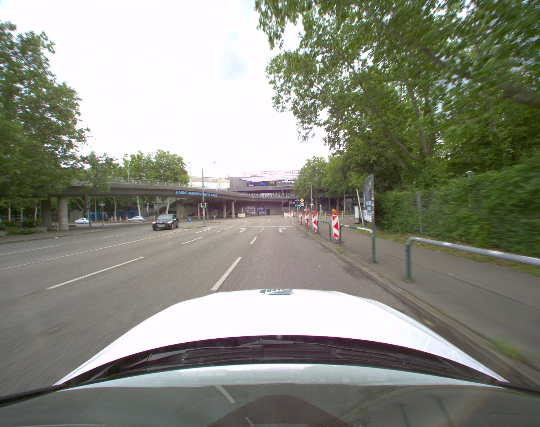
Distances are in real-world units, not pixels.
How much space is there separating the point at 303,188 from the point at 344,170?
42492mm

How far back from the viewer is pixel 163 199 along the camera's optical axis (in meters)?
64.5

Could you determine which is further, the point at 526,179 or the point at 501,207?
the point at 501,207

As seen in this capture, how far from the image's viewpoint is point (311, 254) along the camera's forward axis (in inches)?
285

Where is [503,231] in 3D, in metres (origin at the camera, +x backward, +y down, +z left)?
(-5.54, 0.52, -6.29)

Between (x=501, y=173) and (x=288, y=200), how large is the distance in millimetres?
74186

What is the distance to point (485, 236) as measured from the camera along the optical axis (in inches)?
239

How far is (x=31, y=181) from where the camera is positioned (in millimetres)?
15305

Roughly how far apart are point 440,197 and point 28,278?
12793mm

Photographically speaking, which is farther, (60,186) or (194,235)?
(60,186)

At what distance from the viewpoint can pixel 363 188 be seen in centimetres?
1491

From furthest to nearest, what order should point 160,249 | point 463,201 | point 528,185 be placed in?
point 160,249
point 463,201
point 528,185

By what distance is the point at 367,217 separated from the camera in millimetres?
13183

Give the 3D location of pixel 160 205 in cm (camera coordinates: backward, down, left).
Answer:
(-7320, -259, 4100)

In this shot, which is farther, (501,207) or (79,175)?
(79,175)

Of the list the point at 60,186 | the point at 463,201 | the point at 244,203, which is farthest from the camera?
the point at 244,203

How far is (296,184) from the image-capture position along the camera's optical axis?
68.6 m

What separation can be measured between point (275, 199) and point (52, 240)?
2332 inches

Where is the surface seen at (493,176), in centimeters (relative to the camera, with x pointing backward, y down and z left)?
(-582, -102, -634)

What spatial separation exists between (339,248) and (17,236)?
25.1 metres

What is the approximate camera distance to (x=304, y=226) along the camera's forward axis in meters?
19.9

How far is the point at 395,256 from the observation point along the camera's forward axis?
5995mm

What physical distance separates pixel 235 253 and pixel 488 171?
8.47 meters
